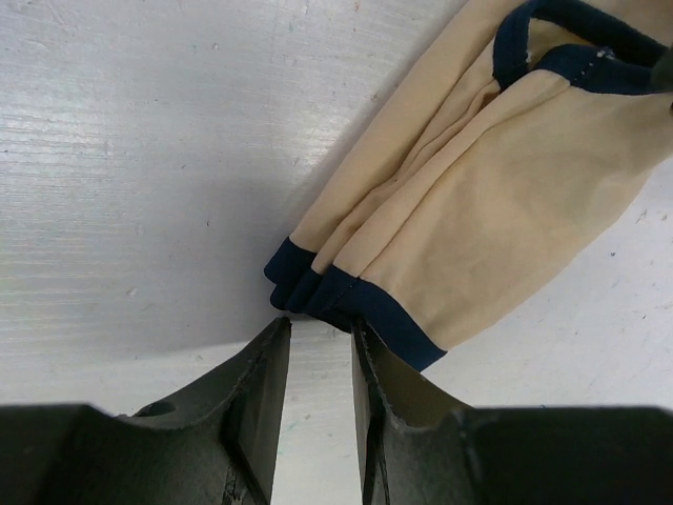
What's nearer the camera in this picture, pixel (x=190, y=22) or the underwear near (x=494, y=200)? pixel (x=190, y=22)
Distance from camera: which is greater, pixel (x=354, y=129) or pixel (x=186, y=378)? pixel (x=186, y=378)
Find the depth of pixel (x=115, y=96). around 9.7 cm
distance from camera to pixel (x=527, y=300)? around 18.4 cm
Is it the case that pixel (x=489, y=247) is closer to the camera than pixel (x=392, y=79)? no
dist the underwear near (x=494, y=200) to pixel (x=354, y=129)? around 5.3 cm
